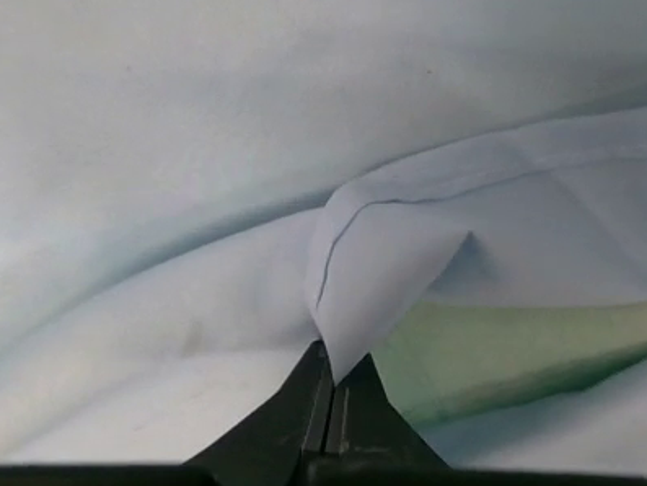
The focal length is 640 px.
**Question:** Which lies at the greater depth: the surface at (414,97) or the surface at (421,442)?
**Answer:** The surface at (414,97)

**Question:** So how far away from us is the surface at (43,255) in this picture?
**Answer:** 16 centimetres

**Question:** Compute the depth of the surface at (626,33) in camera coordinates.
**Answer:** 11 centimetres

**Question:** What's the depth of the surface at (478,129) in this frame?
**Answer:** 13 centimetres

